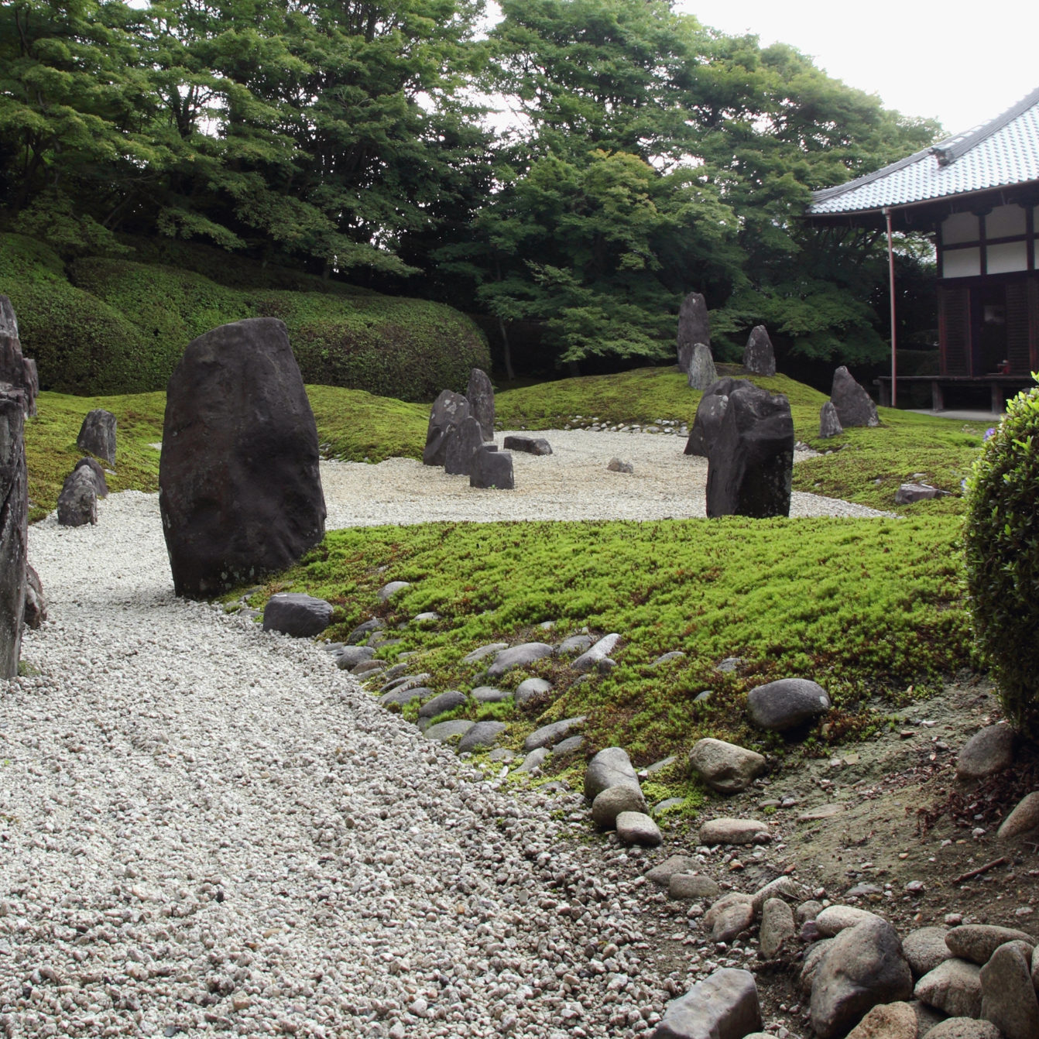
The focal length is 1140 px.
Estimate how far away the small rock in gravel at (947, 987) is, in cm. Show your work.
Endpoints: (914, 988), (981, 988)
Real size ≈ 14.8 cm
Apparent size = 981 − 914 = 67 px
Depth = focal length × real size / apparent size = 1140 × 14.8 / 67 = 251.8 cm
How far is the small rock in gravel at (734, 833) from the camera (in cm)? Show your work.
Endpoints: (698, 833), (769, 829)
Real size ≈ 21.8 cm
Apparent size = √((769 − 698)² + (833 − 829)²) = 71 px
Depth = focal length × real size / apparent size = 1140 × 21.8 / 71 = 350.0 cm
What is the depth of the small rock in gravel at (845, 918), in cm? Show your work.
Endpoints: (820, 934), (867, 911)
Real size ≈ 13.3 cm
Apparent size = √((867 − 820)² + (934 − 911)²) = 52 px
Depth = focal length × real size / apparent size = 1140 × 13.3 / 52 = 291.6 cm
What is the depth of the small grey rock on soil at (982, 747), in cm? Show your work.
Endpoints: (956, 766), (1014, 737)
Real size ≈ 19.3 cm
Apparent size = √((1014 − 956)² + (766 − 737)²) = 65 px
Depth = focal length × real size / apparent size = 1140 × 19.3 / 65 = 338.5 cm
